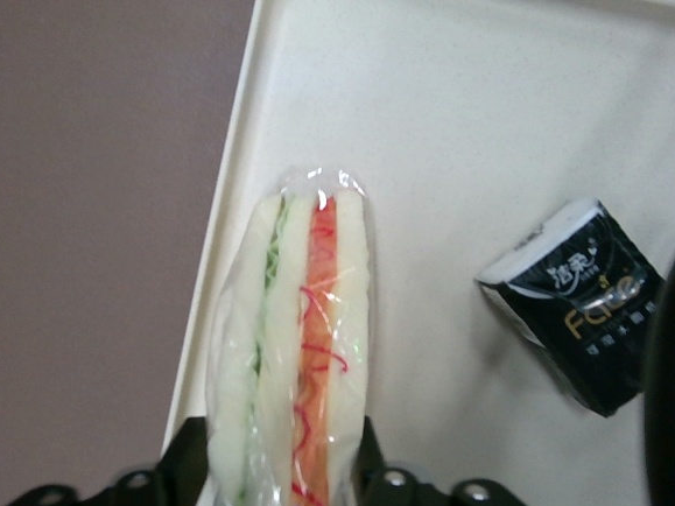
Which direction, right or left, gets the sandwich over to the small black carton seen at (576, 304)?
Right.
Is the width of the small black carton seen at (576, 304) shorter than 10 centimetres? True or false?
True.
